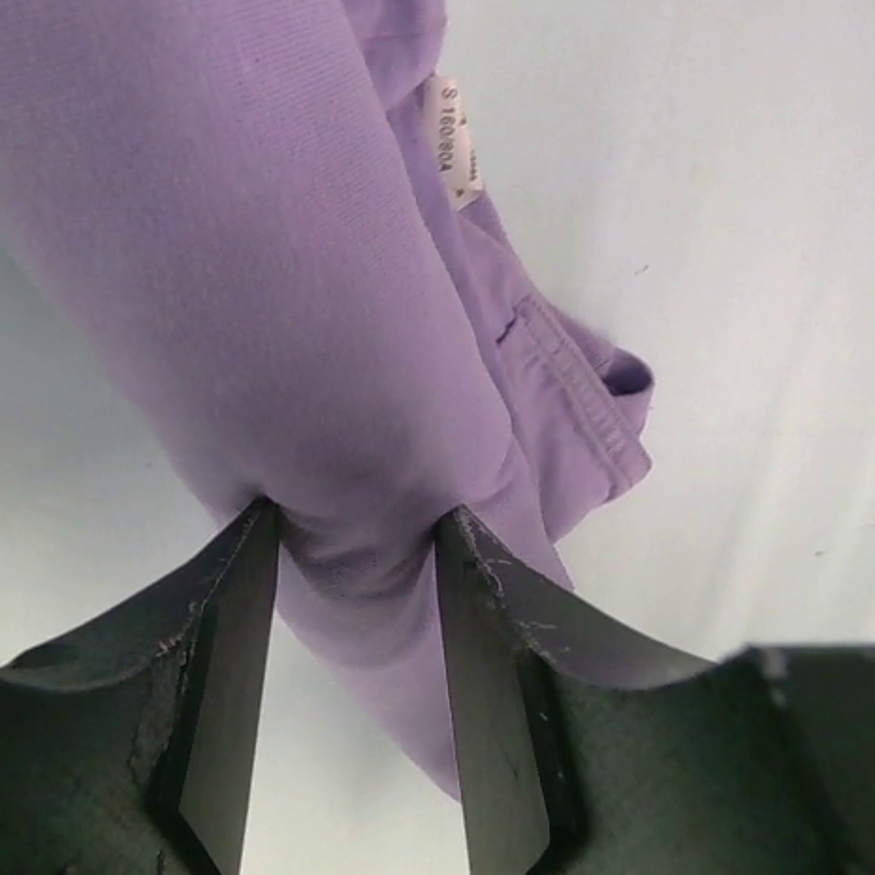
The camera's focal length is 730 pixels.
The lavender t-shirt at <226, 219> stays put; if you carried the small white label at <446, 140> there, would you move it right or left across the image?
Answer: left
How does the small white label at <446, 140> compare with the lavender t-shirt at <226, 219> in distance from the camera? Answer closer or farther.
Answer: farther
